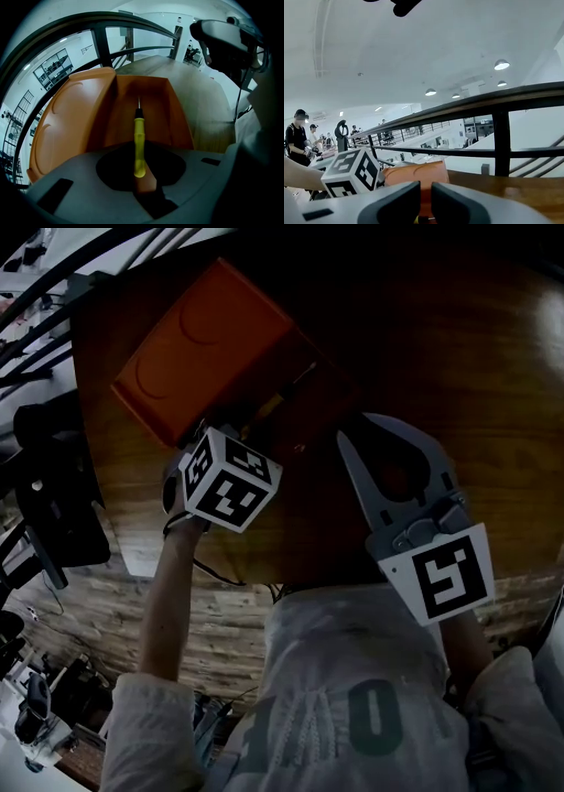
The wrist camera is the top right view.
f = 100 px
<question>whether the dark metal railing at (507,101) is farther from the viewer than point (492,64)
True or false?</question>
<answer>false</answer>
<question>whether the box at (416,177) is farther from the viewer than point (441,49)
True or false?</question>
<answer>false</answer>
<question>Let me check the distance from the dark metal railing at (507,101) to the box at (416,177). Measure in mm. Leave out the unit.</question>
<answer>363</answer>
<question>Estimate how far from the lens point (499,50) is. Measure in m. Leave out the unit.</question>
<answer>2.774</answer>
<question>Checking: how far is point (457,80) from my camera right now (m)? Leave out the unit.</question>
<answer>4.675</answer>
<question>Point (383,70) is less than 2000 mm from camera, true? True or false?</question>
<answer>false</answer>
